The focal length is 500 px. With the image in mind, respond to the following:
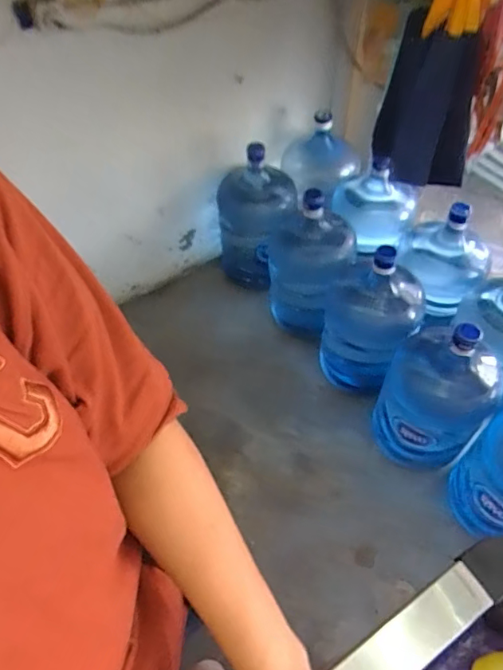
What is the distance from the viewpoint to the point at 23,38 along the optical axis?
1110 millimetres

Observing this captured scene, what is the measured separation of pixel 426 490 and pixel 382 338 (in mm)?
457

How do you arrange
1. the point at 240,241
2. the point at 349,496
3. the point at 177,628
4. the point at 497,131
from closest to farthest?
the point at 177,628, the point at 497,131, the point at 349,496, the point at 240,241

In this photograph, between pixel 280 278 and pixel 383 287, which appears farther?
pixel 280 278

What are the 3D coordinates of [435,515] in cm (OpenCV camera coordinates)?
(51.5, 50.5, 138.2)

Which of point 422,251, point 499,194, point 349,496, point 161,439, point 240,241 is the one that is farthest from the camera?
point 499,194

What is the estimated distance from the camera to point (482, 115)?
129.5 cm

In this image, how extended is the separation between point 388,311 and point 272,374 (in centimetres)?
48.2

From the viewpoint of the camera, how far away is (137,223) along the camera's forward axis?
1731 millimetres

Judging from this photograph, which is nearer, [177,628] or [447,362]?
[177,628]

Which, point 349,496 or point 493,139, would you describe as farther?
point 349,496

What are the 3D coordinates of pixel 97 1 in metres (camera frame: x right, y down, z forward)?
(-0.345, -0.750, 1.163)

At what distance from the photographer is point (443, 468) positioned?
4.584 feet

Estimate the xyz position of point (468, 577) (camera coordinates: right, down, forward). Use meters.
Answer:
(0.193, 0.215, 0.437)

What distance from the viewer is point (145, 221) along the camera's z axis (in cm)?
173.7

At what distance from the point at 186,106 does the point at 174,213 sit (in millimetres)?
359

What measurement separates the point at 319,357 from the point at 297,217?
0.456 metres

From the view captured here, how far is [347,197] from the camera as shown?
1.769 meters

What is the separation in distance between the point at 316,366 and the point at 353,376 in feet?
0.555

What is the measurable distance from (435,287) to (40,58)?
118.6 cm

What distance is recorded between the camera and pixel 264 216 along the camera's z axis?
169.9 centimetres

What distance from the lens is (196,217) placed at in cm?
180.1

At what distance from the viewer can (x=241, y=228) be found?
1.749 m
